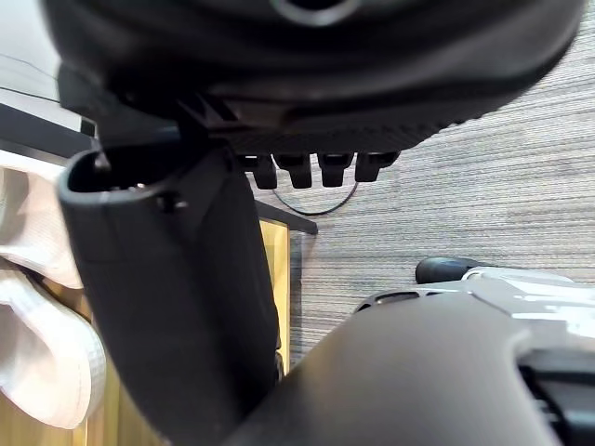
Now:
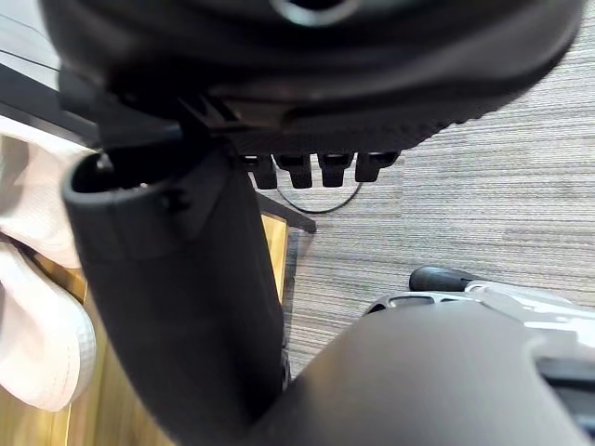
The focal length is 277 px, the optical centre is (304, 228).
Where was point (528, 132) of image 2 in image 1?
[521, 113]
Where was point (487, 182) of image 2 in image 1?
[484, 167]
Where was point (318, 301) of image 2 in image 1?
[326, 302]
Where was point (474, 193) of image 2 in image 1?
[472, 180]
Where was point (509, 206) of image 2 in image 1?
[508, 189]
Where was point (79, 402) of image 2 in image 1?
[95, 418]
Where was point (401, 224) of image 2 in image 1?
[401, 217]
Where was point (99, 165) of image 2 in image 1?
on the gripper
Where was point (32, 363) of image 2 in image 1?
[46, 383]
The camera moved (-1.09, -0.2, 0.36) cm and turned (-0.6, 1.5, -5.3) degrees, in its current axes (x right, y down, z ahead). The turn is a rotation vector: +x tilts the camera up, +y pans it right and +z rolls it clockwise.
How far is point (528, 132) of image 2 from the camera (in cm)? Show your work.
In image 1: (521, 113)
Lens distortion: small
Corrected for the turn = (521, 113) rotated by (0.6, -1.5, 5.3) degrees = (520, 132)
Shift in x = 520 - 528 = -8 px, too small to triangulate
Depth ≈ 48.0 cm
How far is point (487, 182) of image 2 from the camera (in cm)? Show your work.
In image 1: (484, 167)
Lens distortion: small
Corrected for the turn = (484, 167) rotated by (0.6, -1.5, 5.3) degrees = (479, 181)
Shift in x = 479 - 487 = -8 px, too small to triangulate
Depth ≈ 49.4 cm
